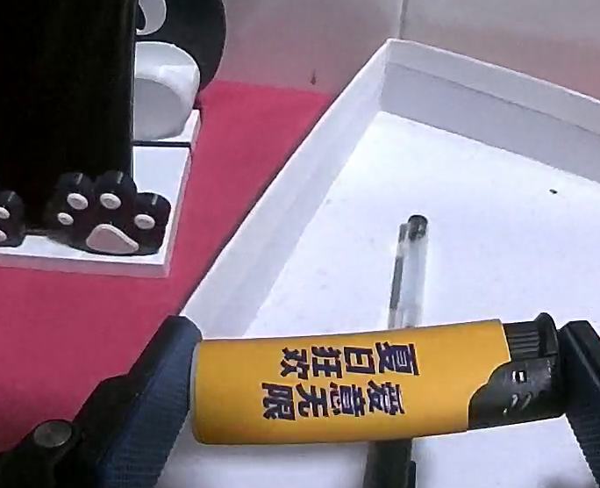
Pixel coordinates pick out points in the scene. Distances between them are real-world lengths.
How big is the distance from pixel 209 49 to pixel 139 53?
0.03 meters

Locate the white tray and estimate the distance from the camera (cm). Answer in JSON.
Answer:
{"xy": [567, 98], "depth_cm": 22.1}

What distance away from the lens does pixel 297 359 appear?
109mm

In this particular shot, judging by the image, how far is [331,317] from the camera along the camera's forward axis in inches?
7.64

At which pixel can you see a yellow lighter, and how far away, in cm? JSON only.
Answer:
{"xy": [348, 397], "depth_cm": 10.4}

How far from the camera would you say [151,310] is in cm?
19.5

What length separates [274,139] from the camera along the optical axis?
0.25m

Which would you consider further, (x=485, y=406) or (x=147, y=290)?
(x=147, y=290)

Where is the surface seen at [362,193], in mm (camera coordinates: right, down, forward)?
(27, -22, 232)

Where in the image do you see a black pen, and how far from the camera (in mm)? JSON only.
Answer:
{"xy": [405, 296], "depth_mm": 198}

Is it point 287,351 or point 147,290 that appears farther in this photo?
point 147,290

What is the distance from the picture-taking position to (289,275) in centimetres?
20.5

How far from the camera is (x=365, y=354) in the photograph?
0.11m

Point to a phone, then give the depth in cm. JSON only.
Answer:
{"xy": [63, 15], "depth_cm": 17.7}

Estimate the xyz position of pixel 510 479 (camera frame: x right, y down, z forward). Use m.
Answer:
(0.065, 0.078, 0.153)

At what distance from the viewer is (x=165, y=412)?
9.7 cm

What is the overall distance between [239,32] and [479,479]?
22.7cm

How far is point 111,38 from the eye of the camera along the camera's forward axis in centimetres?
18.0

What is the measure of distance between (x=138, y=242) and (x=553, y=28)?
20.8 cm

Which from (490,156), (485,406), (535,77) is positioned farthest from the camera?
(490,156)
